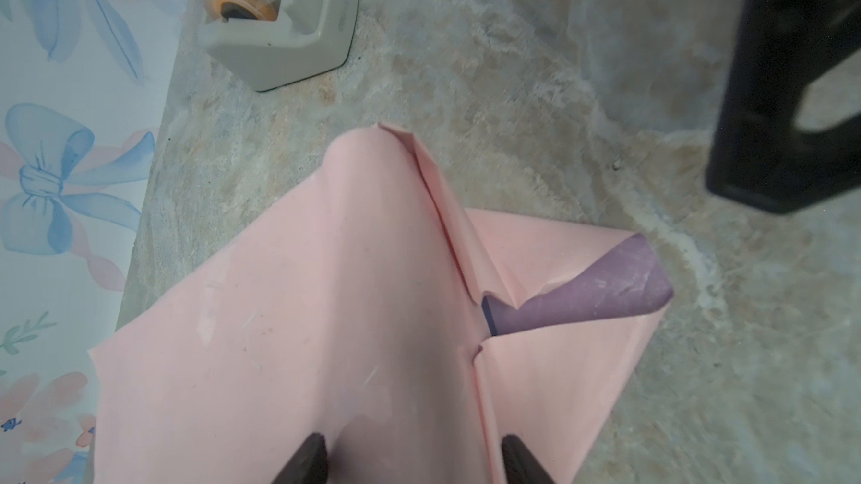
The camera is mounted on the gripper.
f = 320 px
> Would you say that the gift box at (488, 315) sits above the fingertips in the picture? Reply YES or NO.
YES
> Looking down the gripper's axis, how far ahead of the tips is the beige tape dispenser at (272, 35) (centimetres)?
20.2
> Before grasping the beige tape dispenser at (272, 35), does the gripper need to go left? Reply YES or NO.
YES
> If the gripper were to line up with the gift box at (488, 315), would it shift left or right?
right
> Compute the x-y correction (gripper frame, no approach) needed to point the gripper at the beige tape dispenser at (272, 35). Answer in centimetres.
left 9.5, up 12.0
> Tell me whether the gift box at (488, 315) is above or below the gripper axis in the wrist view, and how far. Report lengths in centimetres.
up 0.8
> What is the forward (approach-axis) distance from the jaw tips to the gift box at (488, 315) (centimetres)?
5.2
